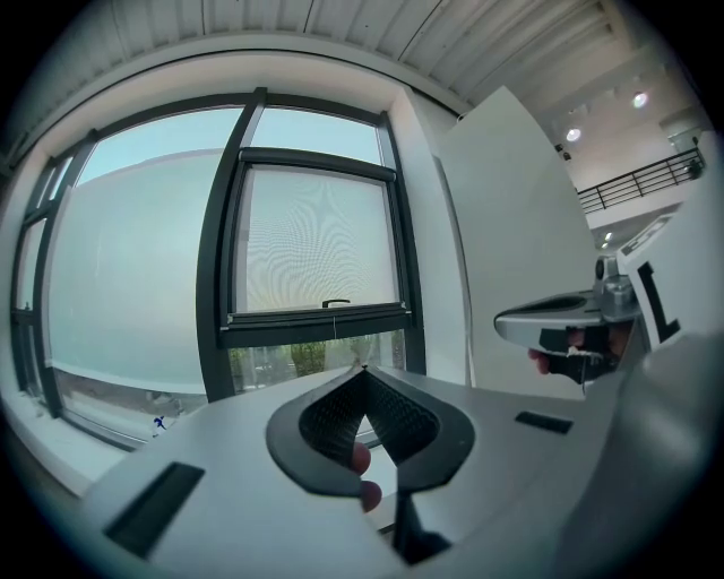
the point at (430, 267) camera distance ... 78 centimeters.
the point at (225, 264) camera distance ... 56 centimeters.
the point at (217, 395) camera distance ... 46 centimeters.
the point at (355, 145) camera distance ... 95 centimeters.
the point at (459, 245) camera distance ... 63 centimeters.
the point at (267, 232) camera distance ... 71 centimeters.
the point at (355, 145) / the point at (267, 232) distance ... 84 centimeters.
